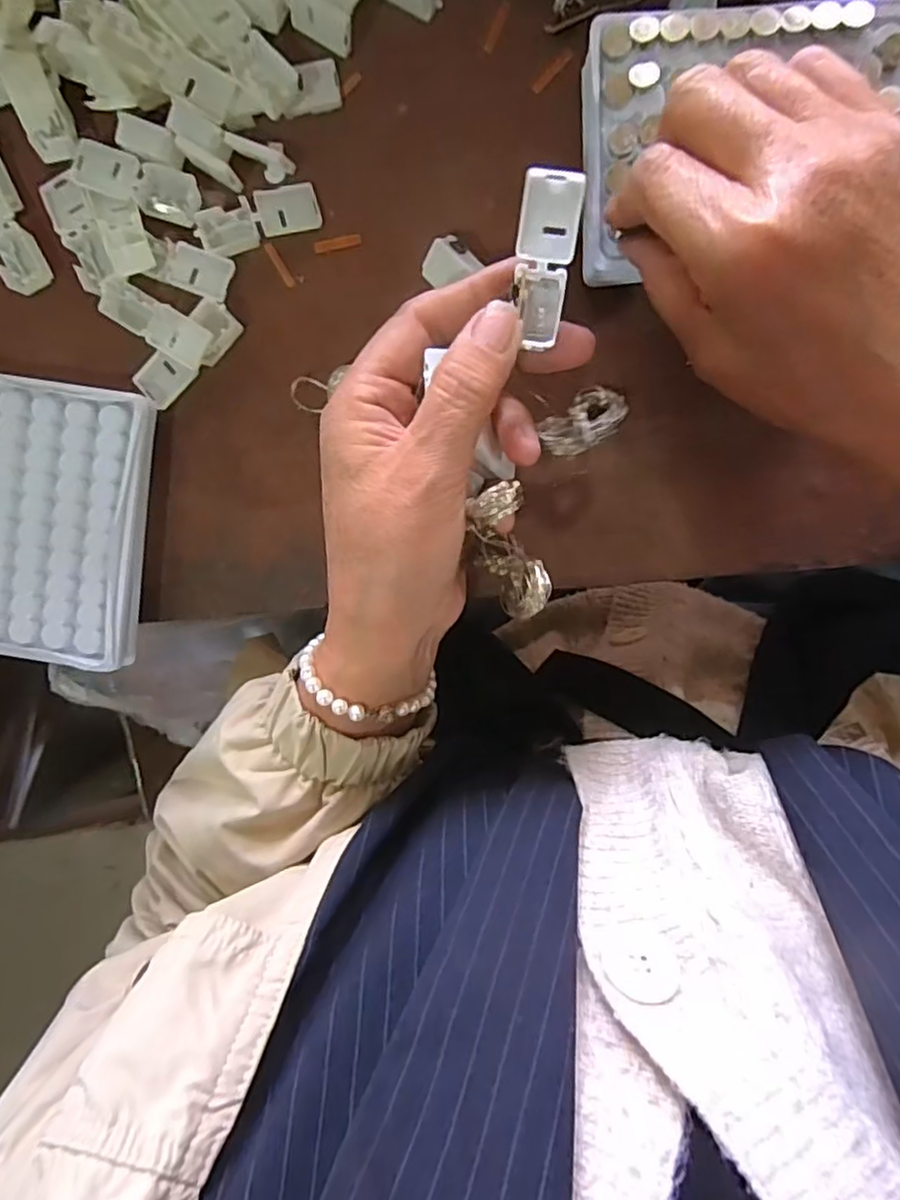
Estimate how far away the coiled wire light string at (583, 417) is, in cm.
28.2
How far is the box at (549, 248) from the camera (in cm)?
21.7
